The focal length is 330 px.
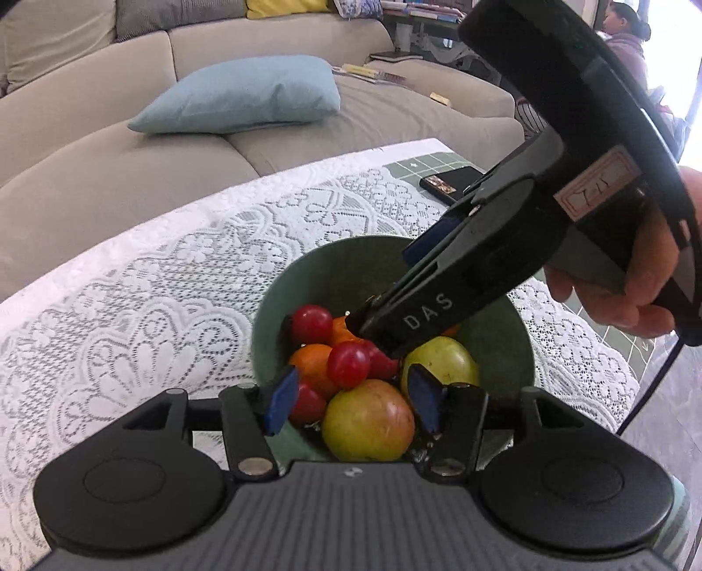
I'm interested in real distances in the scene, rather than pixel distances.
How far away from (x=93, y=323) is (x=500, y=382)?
1.335 ft

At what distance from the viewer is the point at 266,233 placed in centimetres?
39.4

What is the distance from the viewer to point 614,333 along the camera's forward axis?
336 mm

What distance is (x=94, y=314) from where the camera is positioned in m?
0.285

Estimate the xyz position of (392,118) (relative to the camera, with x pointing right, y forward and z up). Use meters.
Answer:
(0.096, 0.724, 0.430)

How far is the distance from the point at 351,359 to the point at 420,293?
0.373 feet

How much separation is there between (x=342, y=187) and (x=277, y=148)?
20.2 cm

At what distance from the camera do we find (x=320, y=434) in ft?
0.697

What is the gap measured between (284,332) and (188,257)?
0.198 meters

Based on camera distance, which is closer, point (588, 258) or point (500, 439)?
point (588, 258)

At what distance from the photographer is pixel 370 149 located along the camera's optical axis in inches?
24.52

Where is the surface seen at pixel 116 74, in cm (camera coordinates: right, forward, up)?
(-74.7, 65.2, 69.0)

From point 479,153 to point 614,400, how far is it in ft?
2.720

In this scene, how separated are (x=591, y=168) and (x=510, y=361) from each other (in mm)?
183

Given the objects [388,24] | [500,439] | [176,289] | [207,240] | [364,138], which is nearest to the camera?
[500,439]

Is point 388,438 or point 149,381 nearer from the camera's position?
point 388,438

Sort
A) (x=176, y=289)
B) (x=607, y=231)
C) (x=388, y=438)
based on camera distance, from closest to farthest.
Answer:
(x=607, y=231) < (x=388, y=438) < (x=176, y=289)

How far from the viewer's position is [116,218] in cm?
40.3

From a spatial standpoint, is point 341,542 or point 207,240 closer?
point 341,542

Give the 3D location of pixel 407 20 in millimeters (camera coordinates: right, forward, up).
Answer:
(267, 1165, 1322)

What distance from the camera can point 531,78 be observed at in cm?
6.8

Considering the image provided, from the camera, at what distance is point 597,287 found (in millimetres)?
109

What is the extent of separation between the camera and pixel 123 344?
0.878ft
